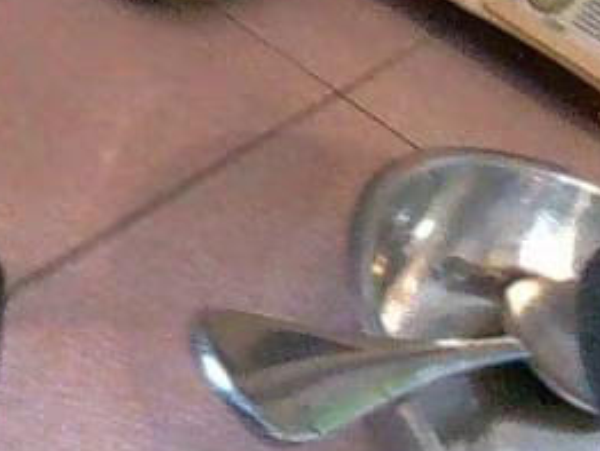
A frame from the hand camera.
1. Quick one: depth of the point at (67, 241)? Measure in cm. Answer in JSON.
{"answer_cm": 19.3}
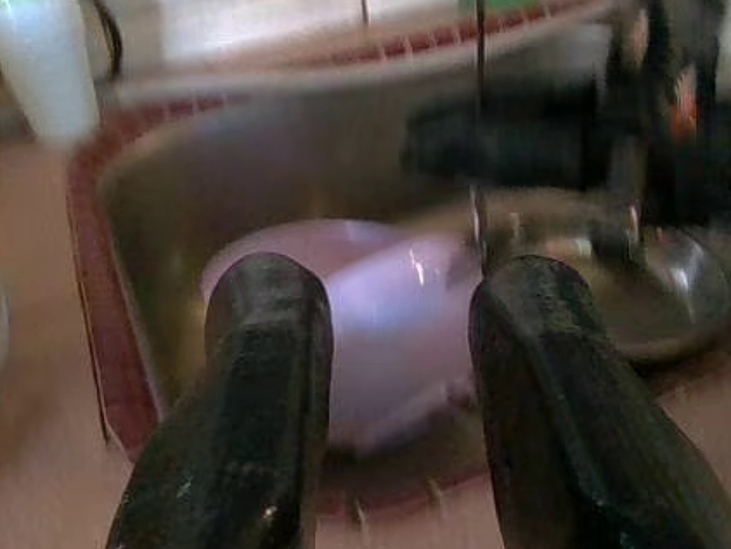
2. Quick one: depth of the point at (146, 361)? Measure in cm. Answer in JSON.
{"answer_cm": 24.3}
